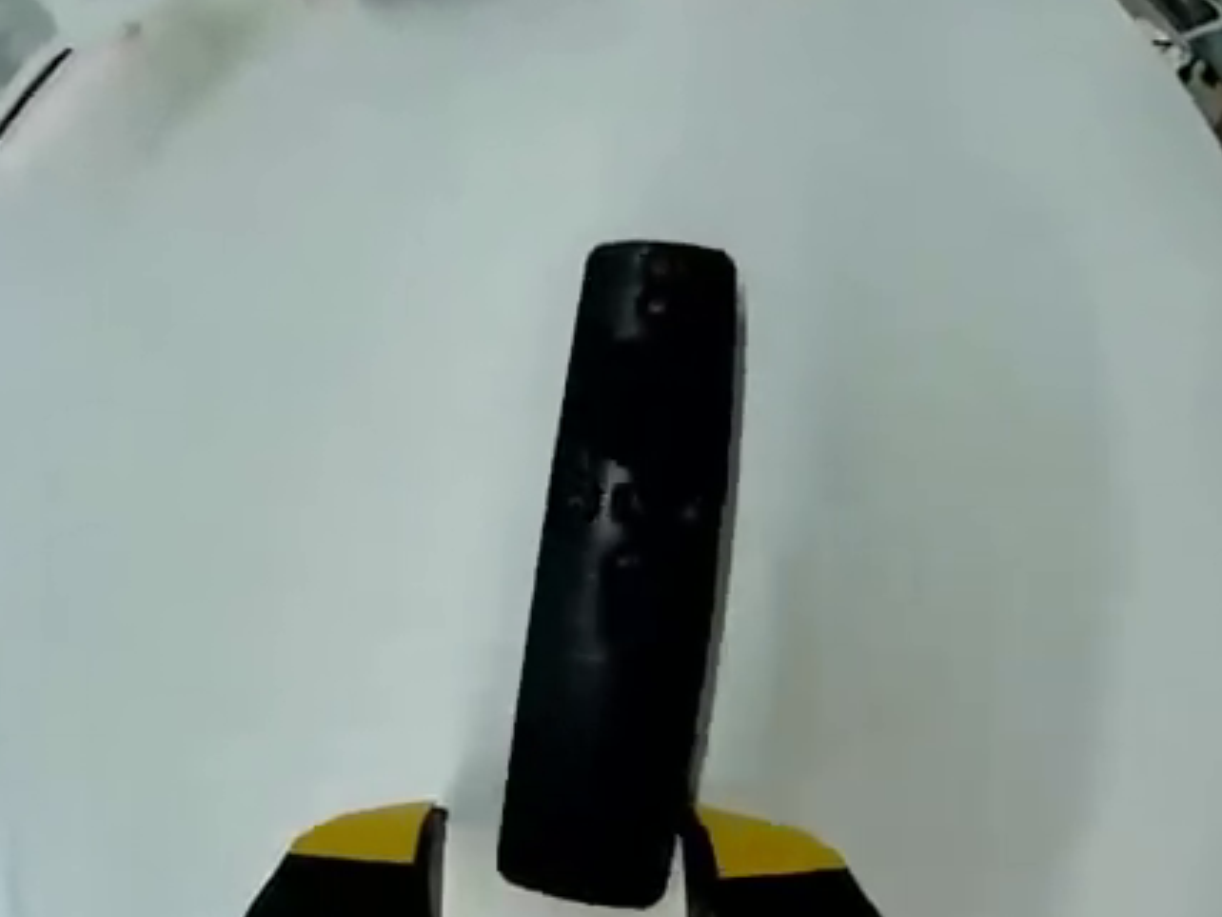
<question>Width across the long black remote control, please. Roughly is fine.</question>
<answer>4 cm</answer>
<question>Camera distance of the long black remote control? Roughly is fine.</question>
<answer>12 cm</answer>
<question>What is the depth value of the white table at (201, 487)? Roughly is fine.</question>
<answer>16 cm</answer>
